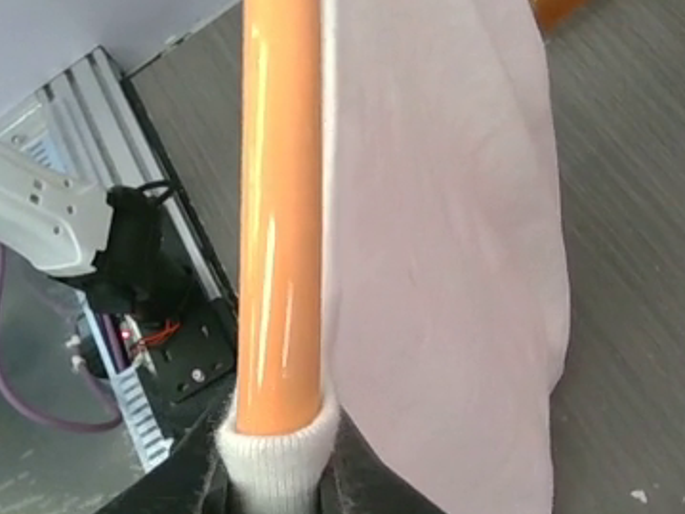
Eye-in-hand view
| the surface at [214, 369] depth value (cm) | 63 |
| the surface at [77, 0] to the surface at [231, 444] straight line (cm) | 76 |
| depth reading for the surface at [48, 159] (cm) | 77 |
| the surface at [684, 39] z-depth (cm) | 62 |
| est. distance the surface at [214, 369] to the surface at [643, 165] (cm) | 38 |
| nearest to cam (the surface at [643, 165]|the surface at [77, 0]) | surface at [643, 165] |
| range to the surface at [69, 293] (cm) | 71 |
